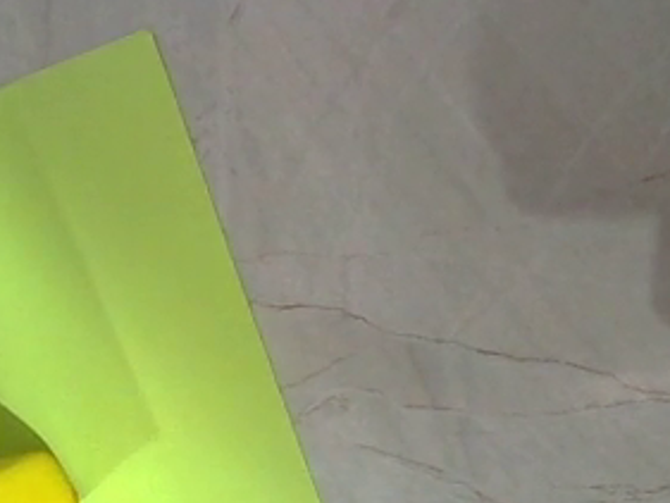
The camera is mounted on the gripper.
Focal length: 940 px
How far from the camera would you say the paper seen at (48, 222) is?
7.3 inches.
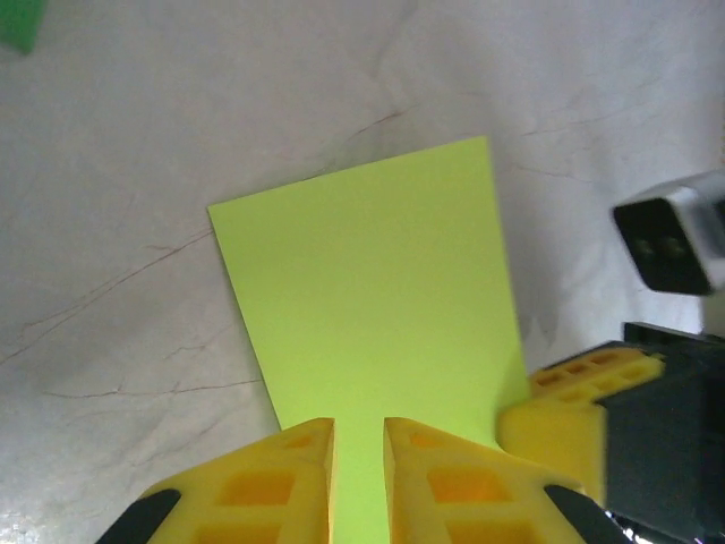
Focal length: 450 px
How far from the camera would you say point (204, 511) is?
2.3 inches.
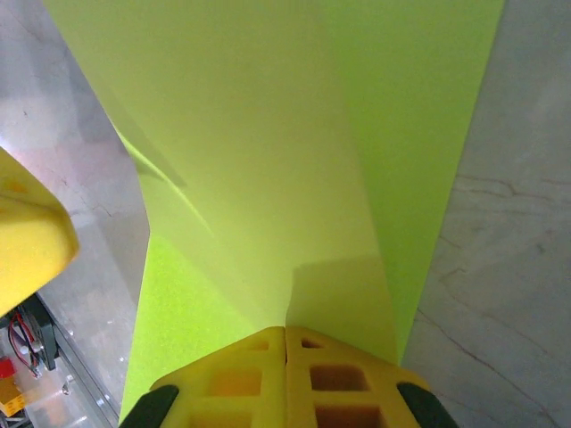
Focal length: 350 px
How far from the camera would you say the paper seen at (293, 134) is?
2.8 inches.
